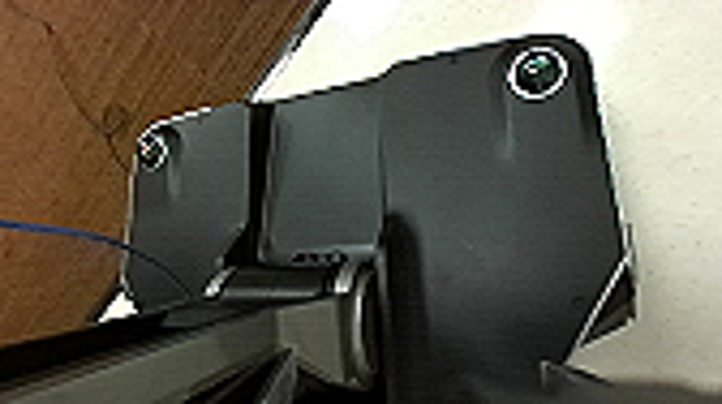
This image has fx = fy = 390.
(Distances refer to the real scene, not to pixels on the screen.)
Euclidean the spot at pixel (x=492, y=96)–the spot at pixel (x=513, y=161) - 7.4 cm
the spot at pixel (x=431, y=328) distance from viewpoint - 37.9 cm
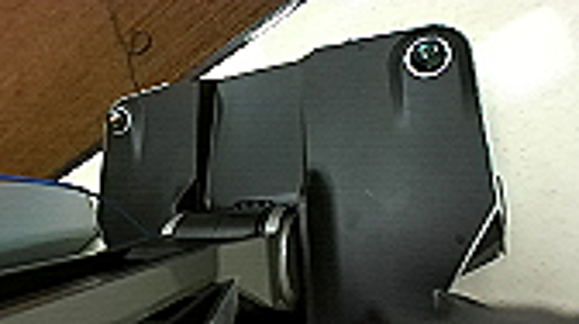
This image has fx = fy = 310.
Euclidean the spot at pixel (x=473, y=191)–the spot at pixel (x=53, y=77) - 131.9 cm
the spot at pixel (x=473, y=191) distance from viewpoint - 36.2 cm
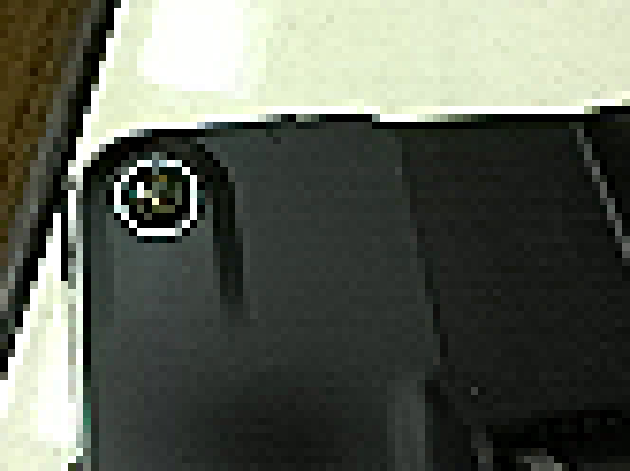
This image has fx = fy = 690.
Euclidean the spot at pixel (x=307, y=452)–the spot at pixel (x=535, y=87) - 62.1 cm
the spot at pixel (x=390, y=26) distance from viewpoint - 85.2 cm
